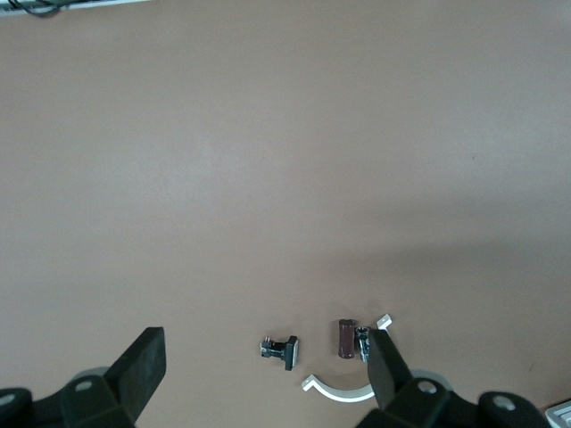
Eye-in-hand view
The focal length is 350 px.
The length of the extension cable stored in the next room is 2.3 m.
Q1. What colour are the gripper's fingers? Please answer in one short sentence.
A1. The gripper's fingers are black.

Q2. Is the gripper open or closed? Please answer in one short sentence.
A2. The gripper is open.

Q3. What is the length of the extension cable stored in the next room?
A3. 2.3 m

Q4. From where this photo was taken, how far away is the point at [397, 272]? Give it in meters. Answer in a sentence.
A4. That's 0.604 m.

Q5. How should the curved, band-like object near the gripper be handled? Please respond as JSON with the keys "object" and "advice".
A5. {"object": "curved, band-like object", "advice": "Grasp it gently across its narrow width and avoid bending or squeezing it with excessive force."}

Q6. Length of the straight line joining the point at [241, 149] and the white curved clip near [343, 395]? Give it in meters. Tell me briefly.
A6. Straight line: 0.471 m.

